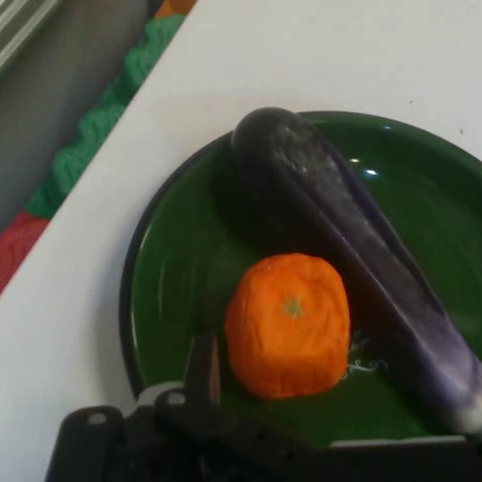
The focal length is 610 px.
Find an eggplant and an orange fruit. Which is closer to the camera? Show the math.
Eggplant: pixel (367, 246), depth ≈ 28.8 cm
Orange fruit: pixel (288, 323), depth ≈ 25.7 cm
Compare the depths: 25.7 < 28.8
Closer to the camera: orange fruit
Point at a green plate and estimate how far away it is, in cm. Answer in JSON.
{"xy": [167, 271], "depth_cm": 30.0}
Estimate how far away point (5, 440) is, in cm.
26.8
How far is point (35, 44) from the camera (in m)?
0.54
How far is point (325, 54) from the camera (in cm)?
40.5
